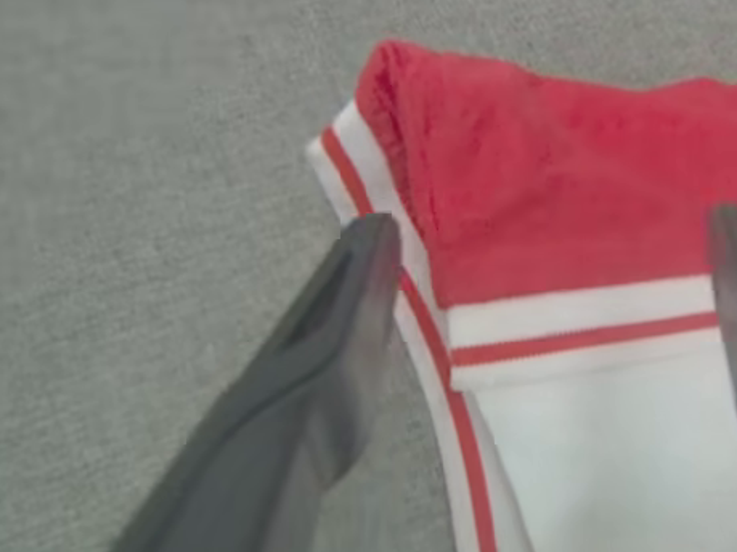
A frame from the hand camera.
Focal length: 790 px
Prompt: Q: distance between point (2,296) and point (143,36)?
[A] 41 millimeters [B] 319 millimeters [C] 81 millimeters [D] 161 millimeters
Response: C

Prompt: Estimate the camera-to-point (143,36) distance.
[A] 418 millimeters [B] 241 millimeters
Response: B

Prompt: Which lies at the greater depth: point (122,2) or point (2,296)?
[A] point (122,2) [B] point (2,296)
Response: A

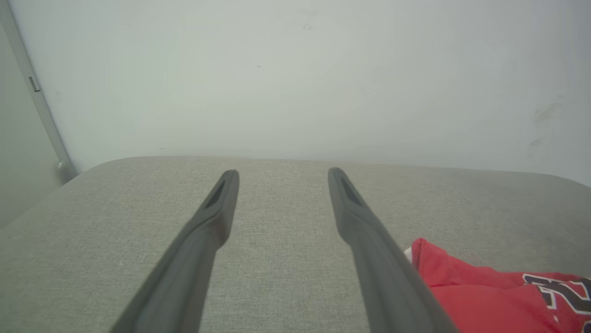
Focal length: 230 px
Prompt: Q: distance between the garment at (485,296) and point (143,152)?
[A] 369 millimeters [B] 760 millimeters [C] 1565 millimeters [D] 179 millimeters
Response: B

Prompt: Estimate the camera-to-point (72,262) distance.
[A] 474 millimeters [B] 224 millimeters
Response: B

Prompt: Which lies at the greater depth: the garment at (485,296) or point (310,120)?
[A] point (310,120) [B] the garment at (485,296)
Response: A

